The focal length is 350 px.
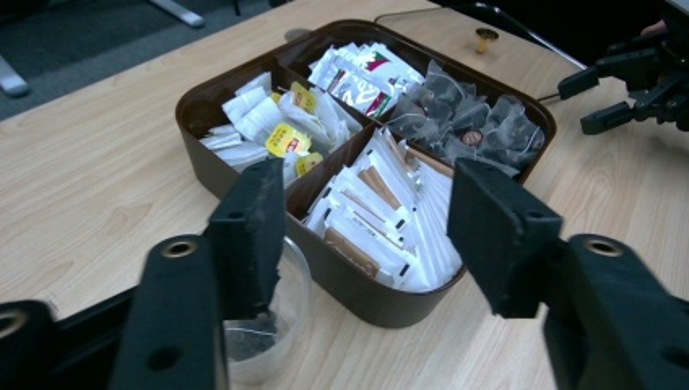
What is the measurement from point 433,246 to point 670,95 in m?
0.290

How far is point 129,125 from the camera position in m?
0.343

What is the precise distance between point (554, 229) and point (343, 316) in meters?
0.196

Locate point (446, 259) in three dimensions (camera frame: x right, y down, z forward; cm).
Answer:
(6.6, 4.1, 22.9)

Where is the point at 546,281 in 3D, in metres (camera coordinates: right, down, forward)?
(0.044, 0.019, 0.077)

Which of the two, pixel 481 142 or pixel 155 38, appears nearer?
pixel 481 142

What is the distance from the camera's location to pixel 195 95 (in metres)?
0.291

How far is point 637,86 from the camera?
384 millimetres

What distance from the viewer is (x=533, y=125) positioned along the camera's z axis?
31.5cm

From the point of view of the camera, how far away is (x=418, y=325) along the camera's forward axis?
25.0 cm

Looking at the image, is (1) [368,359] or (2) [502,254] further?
(1) [368,359]

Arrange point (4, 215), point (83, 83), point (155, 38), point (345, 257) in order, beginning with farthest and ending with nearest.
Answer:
point (155, 38) → point (83, 83) → point (4, 215) → point (345, 257)

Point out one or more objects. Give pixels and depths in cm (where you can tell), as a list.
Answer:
- dark tea bag [247,342]
- small clear plastic cup [265,324]
- brown tray [205,164]: 27.2 cm

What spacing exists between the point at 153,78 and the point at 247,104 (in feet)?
0.524

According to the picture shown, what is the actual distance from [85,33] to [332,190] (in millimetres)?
1882

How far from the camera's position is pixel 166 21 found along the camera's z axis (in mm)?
1693

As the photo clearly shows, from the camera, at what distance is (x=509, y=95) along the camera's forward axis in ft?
1.105

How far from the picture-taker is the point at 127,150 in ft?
1.060
